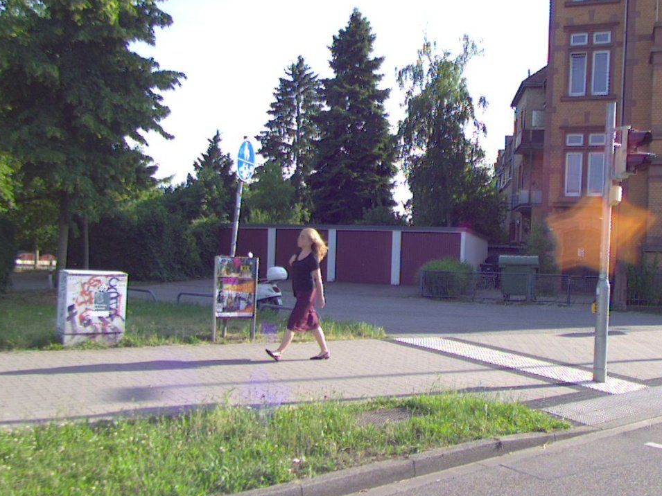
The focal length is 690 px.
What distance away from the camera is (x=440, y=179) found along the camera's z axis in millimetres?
43225

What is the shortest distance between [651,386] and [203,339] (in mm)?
6094

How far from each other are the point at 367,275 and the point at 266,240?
4.95 metres

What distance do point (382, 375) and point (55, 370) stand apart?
3.64 m

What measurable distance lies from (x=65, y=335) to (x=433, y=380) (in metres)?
4.73

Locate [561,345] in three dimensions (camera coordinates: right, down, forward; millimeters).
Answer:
(3809, 1551, 11166)

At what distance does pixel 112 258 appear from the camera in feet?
85.6

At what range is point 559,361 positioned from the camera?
971cm

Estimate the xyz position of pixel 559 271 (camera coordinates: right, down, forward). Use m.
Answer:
(8.73, 0.84, 25.88)

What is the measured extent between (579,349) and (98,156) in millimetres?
12875

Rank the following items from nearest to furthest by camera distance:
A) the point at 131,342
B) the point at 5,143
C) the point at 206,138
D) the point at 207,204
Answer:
the point at 131,342 → the point at 5,143 → the point at 207,204 → the point at 206,138

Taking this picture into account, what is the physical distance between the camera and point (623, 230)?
24573 mm

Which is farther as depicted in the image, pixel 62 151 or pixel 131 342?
pixel 62 151

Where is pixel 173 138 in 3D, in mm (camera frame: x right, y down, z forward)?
(-4664, -3114, 20827)

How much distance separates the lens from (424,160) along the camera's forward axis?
44.4 meters

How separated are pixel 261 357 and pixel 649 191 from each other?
808 inches

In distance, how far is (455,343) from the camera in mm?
10836

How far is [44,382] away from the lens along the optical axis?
22.9ft

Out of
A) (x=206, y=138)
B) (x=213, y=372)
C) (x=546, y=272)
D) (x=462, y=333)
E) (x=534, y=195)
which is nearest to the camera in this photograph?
(x=213, y=372)

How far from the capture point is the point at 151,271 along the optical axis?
25.5 m

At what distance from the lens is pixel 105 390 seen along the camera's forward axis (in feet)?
22.1

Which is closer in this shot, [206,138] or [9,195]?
[9,195]
